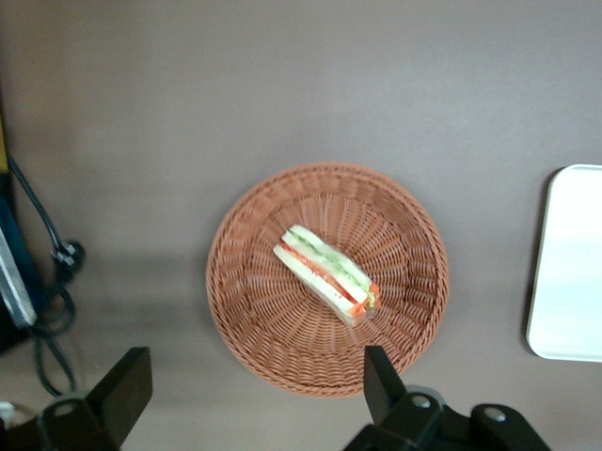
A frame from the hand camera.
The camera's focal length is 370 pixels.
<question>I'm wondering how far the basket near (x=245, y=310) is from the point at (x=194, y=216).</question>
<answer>About 14.3 centimetres.</answer>
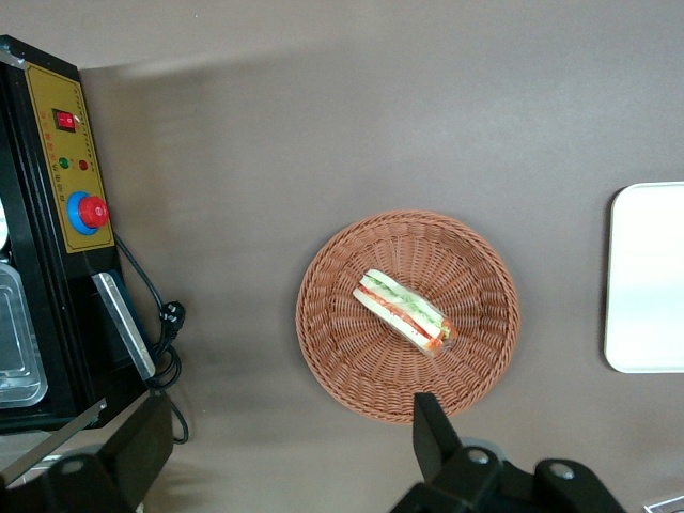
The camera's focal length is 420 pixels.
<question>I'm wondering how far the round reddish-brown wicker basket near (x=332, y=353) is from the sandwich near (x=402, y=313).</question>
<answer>About 14.7 centimetres.</answer>
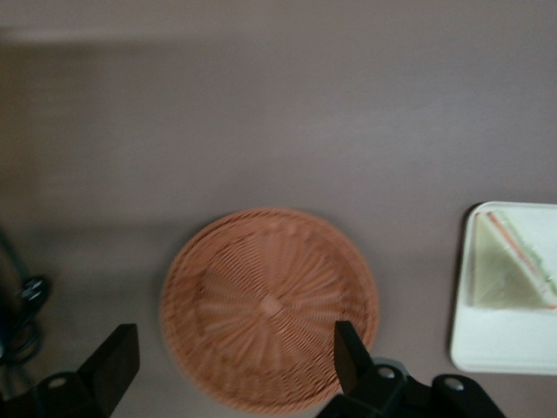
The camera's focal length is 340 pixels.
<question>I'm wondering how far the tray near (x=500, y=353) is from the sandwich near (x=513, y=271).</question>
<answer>About 13.3 centimetres.</answer>
